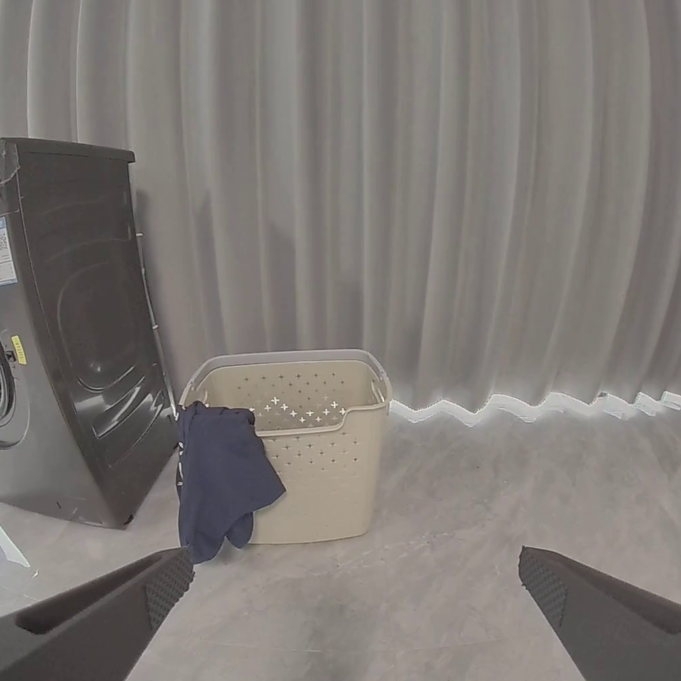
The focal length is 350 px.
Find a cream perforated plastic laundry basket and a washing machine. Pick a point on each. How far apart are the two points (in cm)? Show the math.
Cream perforated plastic laundry basket: pixel (321, 407), depth: about 83.8 cm
Washing machine: pixel (25, 335), depth: about 47.0 cm
Difference in the image plane: about 51.7 cm
Depth difference = 83.8 - 47.0 = 36.8 cm
Straight-line distance = sqrt(difference in the image plane^2 + depth difference^2) = sqrt(51.7^2 + 36.8^2) = 63.5 cm
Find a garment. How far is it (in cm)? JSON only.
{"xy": [227, 482], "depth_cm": 53.9}
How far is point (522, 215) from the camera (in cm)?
87.1
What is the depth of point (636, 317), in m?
1.026
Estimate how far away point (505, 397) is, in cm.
122.0
